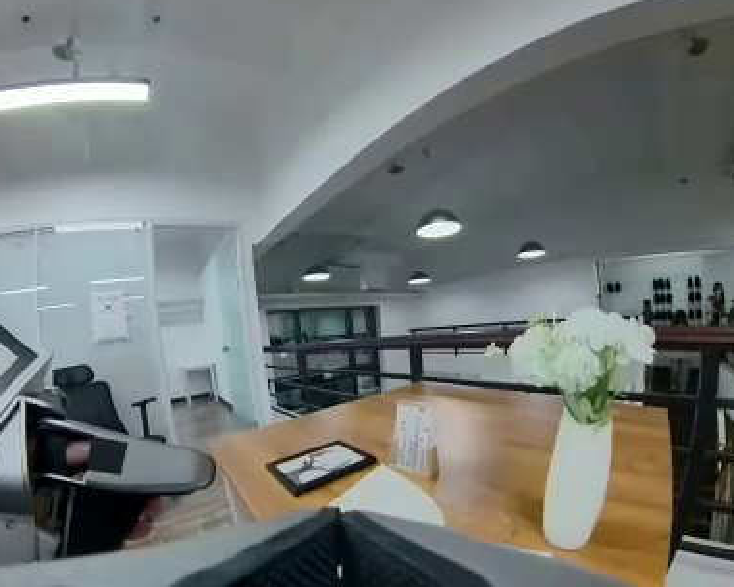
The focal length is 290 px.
Input: If I'm looking through this camera, how far away is pixel (405,547)? (Unit: m)
Output: Approx. 0.06 meters
Input: Judging by depth only, is pixel (91,314) nearer to the viewer than pixel (255,553)? Write 1 for yes and 0 for no.
Output: 0
Input: depth of pixel (401,172)
(Unit: m)
Output: Approx. 4.00 meters
Input: How far off is pixel (449,178) from whoever took this picture? (Unit: m)
Output: Approx. 4.22 meters
Input: In terms of distance to the camera, which is greater: pixel (147,166) or pixel (355,193)?
Output: Pixel (355,193)
Input: need distance pixel (405,547) to pixel (91,314)
(Unit: m)
Output: Approx. 3.28 meters
